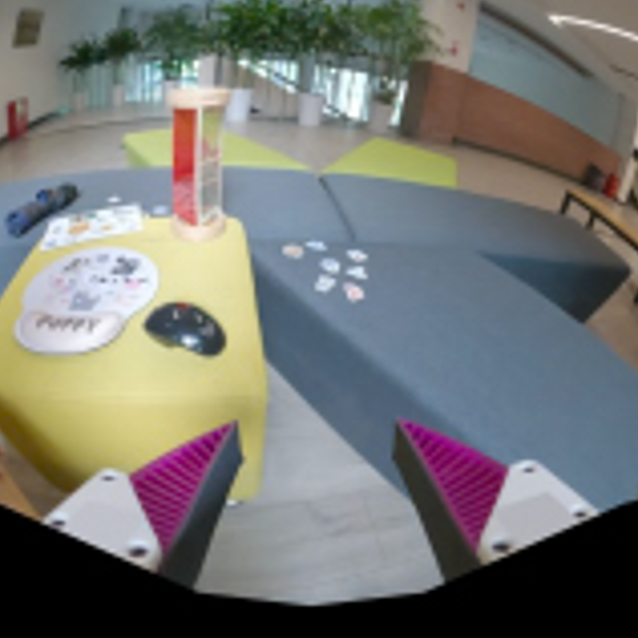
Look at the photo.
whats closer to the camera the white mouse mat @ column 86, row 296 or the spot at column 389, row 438 the white mouse mat @ column 86, row 296
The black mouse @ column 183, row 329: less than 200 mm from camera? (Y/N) N
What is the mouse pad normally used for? It gives a computer mouse a smooth surface to move on.
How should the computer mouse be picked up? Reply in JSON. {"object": "computer mouse", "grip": "gently by its two sides", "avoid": "pressing the buttons or wheel"}
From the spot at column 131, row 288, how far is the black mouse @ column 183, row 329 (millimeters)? 138 mm
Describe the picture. A gripper with two pink-lined fingers faces a yellow seat holding a black mouse and a pale mouse pad, with blue-grey benches, small scattered pieces and potted plants beyond.
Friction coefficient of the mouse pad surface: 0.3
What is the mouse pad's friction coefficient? It is 0.3.
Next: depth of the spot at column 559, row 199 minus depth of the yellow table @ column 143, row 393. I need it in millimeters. 3145 mm
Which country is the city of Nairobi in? Nairobi is in Kenya.
